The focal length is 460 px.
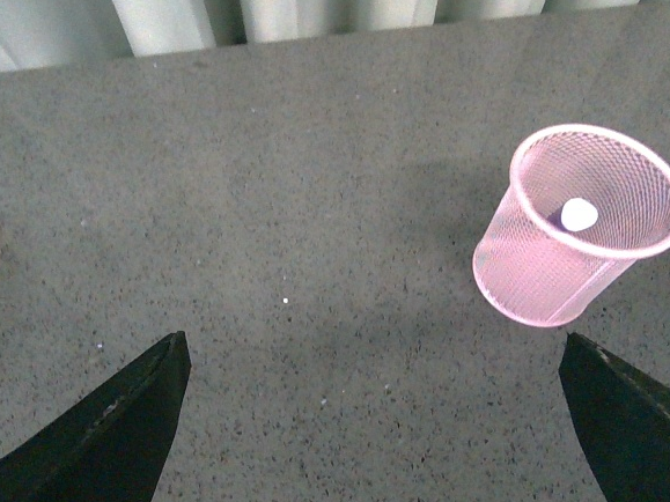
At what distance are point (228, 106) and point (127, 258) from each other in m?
0.172

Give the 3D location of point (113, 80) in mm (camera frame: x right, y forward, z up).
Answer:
(-212, 439, 164)

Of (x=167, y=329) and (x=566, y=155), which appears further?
(x=167, y=329)

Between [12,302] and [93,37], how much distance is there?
0.296 m

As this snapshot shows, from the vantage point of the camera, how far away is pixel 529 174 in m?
0.263

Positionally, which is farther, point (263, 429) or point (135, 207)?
point (135, 207)

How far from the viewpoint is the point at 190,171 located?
0.372m

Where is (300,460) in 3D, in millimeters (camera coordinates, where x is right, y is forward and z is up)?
(-19, 253, -116)

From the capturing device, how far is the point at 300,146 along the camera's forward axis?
39.0 centimetres

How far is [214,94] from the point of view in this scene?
1.405 feet

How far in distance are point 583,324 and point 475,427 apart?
0.104 meters

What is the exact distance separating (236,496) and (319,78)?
0.360m

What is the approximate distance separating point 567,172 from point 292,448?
226 mm

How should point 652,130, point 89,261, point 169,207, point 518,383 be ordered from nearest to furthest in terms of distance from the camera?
point 518,383
point 89,261
point 169,207
point 652,130

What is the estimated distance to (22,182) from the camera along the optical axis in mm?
365

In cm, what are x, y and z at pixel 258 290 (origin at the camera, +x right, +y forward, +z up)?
(-5.2, 31.2, -2.7)

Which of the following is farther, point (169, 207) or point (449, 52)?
point (449, 52)

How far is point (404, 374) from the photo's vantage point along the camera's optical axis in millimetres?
281

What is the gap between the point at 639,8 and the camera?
51.9cm

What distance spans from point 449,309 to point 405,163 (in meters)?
0.134

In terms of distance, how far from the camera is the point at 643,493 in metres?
0.078

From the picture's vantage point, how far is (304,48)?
0.473 metres

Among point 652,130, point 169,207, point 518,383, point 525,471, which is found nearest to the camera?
point 525,471
